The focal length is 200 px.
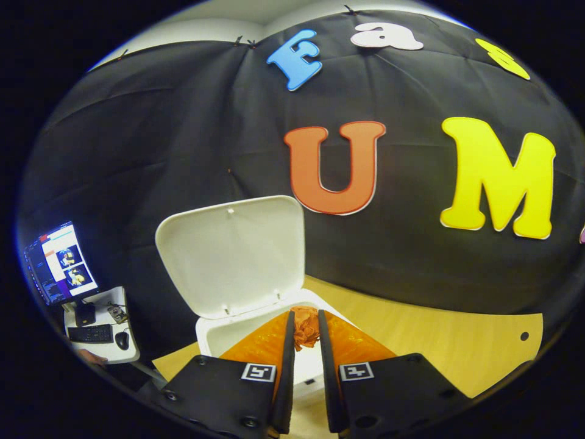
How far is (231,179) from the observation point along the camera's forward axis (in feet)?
2.782

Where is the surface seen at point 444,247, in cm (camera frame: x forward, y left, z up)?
(38.3, -38.2, -7.7)

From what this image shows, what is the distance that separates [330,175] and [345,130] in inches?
6.46

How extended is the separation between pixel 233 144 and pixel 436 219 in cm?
85.8

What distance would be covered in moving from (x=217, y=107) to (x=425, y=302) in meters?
1.195

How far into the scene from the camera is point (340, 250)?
0.595m

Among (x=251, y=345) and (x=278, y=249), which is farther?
(x=278, y=249)

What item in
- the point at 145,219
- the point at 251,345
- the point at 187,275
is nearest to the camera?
the point at 251,345

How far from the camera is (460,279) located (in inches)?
14.34

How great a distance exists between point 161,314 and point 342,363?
3.288 ft

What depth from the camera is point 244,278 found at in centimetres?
27.5

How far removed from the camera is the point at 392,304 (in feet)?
1.738

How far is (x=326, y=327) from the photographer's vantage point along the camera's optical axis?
0.105 metres

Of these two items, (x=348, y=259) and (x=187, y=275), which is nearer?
(x=187, y=275)

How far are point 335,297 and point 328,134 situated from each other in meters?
0.606

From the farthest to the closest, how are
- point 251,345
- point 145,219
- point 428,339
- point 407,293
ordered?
point 145,219 > point 407,293 > point 428,339 > point 251,345

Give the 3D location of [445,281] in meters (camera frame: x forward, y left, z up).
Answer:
(0.396, -0.419, -0.193)

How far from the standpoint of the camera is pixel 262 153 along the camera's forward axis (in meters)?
0.747

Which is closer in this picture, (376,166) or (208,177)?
(376,166)

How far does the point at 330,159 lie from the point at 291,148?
0.534 ft

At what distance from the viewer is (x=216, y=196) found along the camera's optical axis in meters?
0.800

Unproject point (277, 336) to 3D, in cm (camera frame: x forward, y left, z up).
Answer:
(9.7, 1.0, -7.8)

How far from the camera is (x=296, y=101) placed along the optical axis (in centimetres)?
59.0
